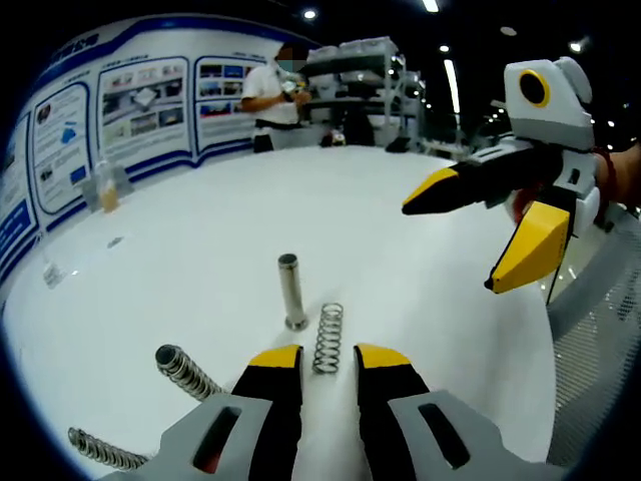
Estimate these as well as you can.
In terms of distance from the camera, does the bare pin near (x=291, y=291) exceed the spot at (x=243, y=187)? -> No
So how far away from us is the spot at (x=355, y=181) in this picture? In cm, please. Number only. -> 49.1
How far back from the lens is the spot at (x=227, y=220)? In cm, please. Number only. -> 30.4
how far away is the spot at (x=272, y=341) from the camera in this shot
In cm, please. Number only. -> 13.3
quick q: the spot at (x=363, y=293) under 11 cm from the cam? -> No
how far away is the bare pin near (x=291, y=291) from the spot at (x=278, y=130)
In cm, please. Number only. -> 144.2
